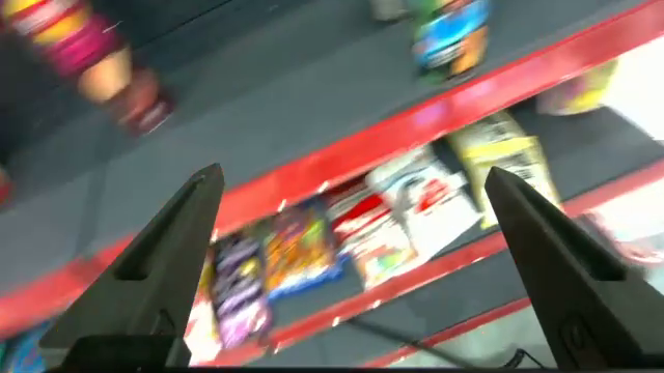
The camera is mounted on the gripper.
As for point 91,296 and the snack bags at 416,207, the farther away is the snack bags at 416,207.
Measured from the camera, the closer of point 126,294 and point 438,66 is point 126,294.
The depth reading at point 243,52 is forty-eight centimetres.
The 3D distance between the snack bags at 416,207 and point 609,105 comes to forty-seven centimetres.
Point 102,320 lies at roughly six centimetres from the camera.
